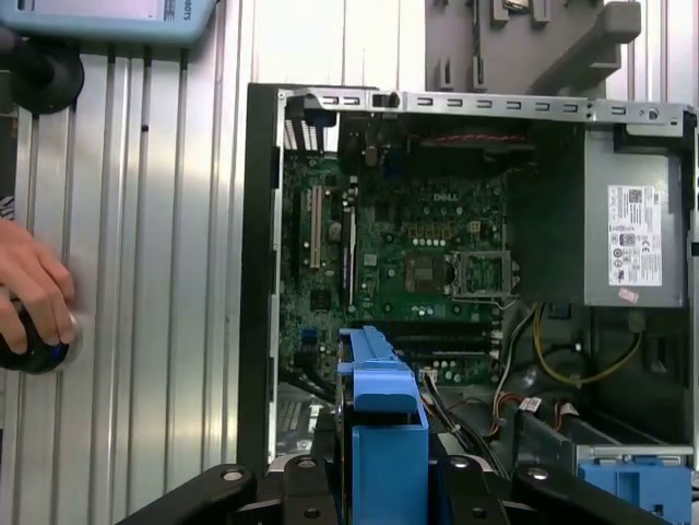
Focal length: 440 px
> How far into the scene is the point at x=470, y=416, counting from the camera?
46.5 cm
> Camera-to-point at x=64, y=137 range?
47.8 cm
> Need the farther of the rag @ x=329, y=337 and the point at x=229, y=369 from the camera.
This image doesn't seem to have a rag in it.
